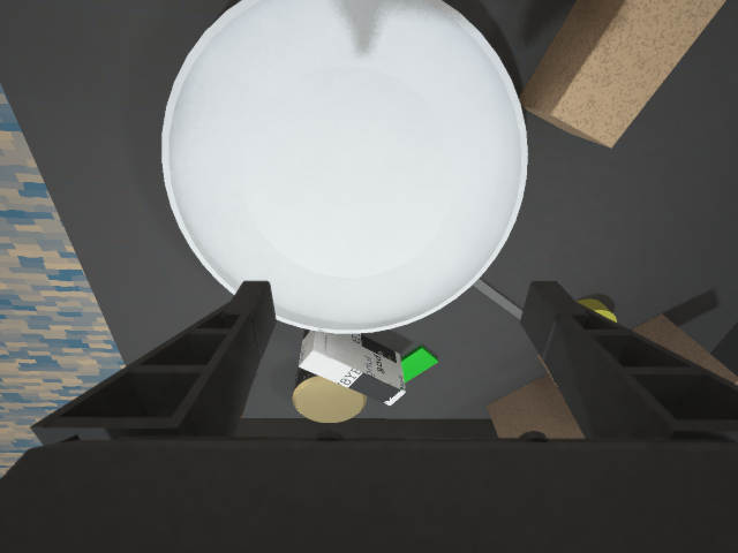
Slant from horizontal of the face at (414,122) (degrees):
0
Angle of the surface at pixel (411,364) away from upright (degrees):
89
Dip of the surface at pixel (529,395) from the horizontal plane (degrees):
90
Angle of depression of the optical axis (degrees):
57
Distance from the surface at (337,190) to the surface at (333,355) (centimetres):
15.3
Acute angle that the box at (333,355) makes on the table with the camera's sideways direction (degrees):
36
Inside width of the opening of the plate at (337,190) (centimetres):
25.9
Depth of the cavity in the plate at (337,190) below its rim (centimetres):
3.0
